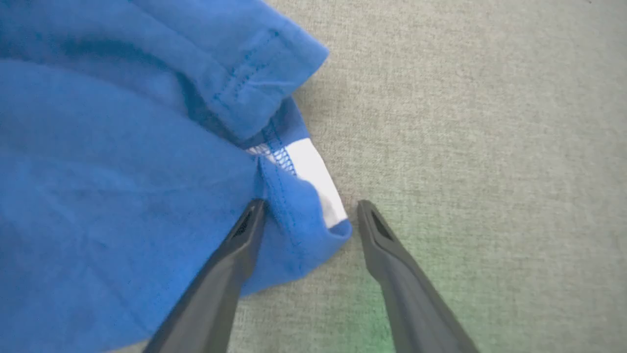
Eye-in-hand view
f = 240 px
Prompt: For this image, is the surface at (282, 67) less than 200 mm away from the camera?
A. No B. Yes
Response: B

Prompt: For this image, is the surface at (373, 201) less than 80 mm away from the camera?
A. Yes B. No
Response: B

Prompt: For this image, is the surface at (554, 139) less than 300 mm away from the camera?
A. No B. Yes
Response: B

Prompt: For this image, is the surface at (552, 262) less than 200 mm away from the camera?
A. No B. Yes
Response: B

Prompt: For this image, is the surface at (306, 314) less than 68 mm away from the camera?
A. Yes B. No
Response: B

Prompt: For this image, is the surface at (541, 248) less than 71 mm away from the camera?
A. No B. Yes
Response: A

